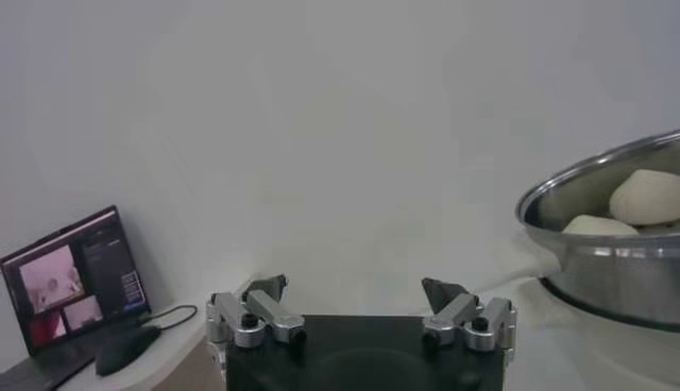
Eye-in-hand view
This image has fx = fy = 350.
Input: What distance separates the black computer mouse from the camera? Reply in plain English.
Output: It's about 20.4 inches away.
